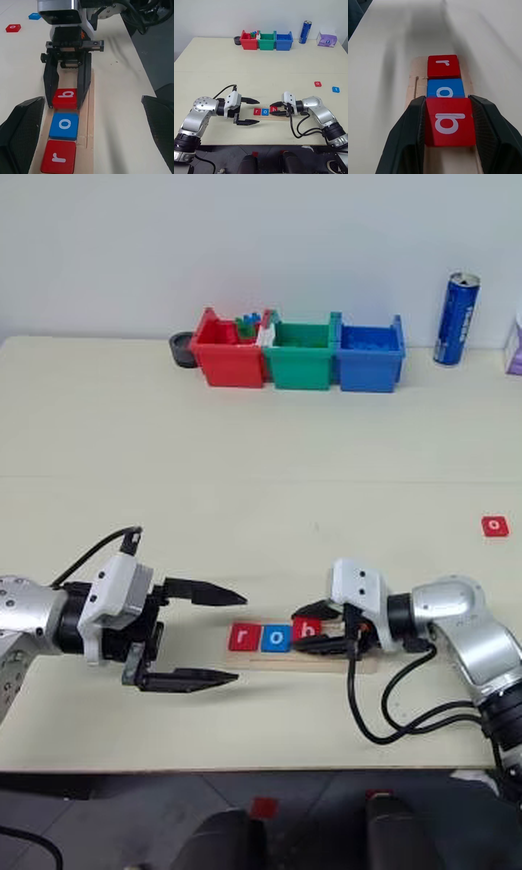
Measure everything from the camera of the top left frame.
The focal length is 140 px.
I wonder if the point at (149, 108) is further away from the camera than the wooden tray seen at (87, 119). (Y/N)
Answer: N
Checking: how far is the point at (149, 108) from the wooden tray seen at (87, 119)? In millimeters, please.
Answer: 93 millimeters
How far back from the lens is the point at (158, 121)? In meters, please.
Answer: 0.085 meters
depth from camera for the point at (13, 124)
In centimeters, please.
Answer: 6.5 centimeters
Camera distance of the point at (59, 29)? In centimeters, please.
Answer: 17.9 centimeters
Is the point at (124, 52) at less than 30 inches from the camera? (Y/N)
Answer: Y
